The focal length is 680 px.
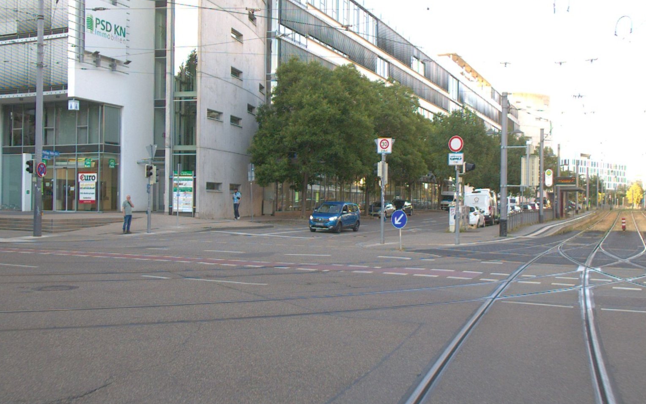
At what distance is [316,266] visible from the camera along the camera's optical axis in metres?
18.2

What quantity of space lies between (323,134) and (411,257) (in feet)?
76.3

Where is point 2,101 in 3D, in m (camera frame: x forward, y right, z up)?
(41.53, -19.82, 5.92)

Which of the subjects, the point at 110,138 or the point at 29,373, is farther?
the point at 110,138

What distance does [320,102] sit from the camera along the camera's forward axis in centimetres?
4273

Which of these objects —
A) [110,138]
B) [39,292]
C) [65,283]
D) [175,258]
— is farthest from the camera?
[110,138]

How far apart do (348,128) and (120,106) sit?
15.1 meters

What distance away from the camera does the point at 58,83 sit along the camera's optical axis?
131 ft

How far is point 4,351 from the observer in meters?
7.21

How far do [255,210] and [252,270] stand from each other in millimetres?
33559

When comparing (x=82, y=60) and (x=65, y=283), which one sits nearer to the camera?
(x=65, y=283)

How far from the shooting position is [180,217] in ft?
118

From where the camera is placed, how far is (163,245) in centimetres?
2763

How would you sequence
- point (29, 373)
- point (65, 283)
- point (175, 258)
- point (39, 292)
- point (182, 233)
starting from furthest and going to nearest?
point (182, 233), point (175, 258), point (65, 283), point (39, 292), point (29, 373)

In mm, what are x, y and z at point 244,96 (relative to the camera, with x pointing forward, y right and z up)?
(47169, -5462, 7000)

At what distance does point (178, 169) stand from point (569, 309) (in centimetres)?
2737

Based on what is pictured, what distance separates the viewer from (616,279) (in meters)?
15.4

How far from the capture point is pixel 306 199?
48.6 m

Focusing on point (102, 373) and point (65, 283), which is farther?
point (65, 283)

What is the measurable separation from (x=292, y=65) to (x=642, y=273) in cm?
3262

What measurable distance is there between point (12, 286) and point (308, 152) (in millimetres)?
35063

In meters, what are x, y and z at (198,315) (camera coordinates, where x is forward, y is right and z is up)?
(9.61, -1.77, -1.54)

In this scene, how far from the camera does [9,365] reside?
6.55 meters
